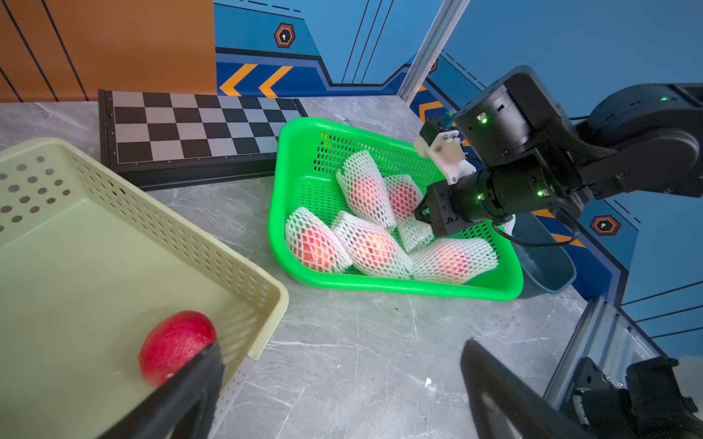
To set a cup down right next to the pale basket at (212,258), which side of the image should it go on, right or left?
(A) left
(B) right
A
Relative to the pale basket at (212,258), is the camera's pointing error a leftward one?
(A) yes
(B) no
B
